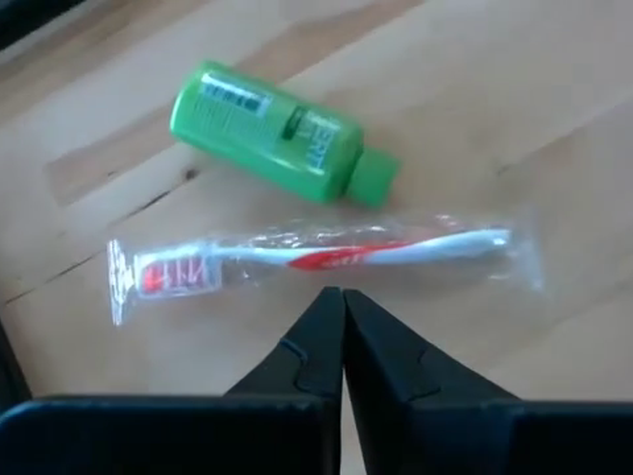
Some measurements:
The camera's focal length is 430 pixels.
Let me know the depth of point (549, 313). Round it.
7 inches
distance point (580, 293) and point (500, 199)
Round it.
2 inches
Is point (599, 425) nearer to the camera than point (538, 381), or the other way round?
point (599, 425)
